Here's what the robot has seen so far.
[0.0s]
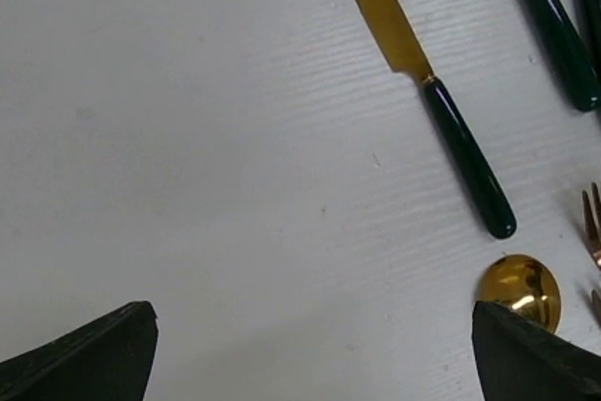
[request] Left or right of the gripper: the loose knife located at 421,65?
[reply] right
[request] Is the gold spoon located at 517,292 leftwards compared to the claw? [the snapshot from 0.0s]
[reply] nope
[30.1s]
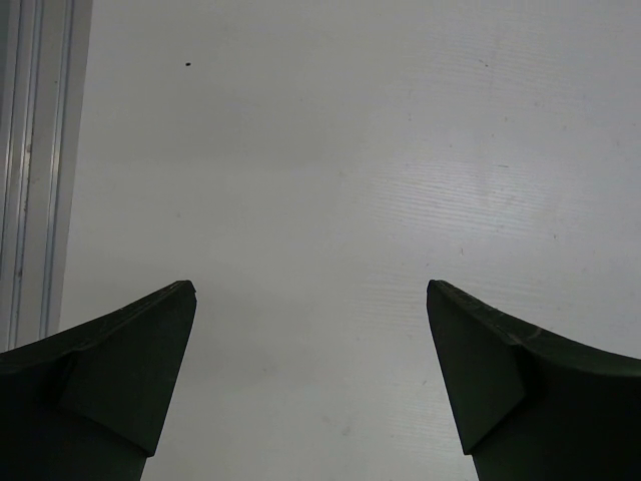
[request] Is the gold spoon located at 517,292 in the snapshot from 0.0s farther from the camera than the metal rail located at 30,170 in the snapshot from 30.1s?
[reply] nope
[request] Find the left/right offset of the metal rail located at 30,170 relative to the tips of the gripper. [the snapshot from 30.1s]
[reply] left by 0.279 m
